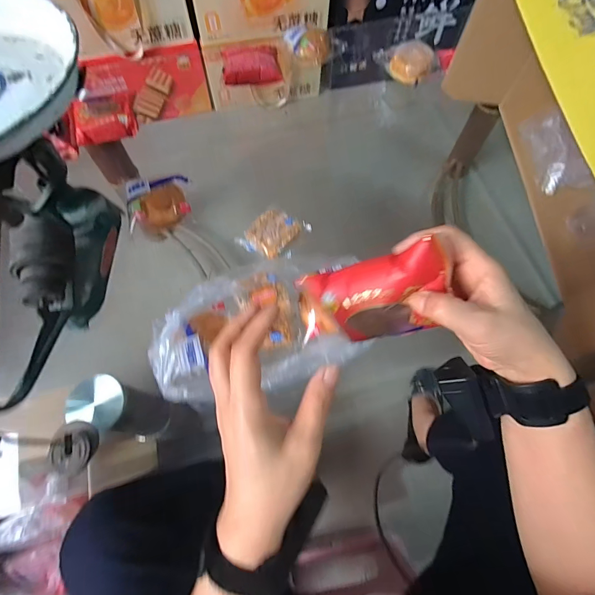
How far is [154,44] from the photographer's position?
43.17 inches

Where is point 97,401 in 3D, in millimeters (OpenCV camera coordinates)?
(-269, 140, 481)

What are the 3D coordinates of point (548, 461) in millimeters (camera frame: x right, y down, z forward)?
(190, 125, 272)

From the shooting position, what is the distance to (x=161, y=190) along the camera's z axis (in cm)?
56.0

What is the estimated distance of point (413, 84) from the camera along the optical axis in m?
0.698

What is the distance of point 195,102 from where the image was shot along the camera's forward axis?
1.290 meters

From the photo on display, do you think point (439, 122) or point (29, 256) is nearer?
point (29, 256)

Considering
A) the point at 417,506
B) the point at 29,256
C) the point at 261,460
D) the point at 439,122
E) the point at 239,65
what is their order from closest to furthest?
the point at 261,460 → the point at 29,256 → the point at 239,65 → the point at 417,506 → the point at 439,122

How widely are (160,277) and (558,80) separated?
3.034ft

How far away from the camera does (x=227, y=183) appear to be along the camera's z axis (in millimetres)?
1462

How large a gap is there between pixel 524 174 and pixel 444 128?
820 millimetres

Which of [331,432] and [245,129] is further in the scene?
[245,129]

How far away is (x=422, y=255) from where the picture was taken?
10.27 inches

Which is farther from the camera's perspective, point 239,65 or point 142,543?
point 239,65

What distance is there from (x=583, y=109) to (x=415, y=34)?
1168 millimetres

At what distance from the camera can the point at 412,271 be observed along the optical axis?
0.873ft

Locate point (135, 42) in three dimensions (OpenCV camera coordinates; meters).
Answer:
(-0.487, -0.765, 1.076)

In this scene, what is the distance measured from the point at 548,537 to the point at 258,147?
4.709 ft

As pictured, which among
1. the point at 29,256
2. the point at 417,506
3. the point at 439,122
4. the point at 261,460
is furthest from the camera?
the point at 439,122

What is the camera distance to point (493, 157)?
1.136 meters

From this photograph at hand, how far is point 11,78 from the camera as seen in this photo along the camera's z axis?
39.9cm

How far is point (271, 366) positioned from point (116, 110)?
1.778ft

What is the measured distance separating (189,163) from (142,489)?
122.0 centimetres
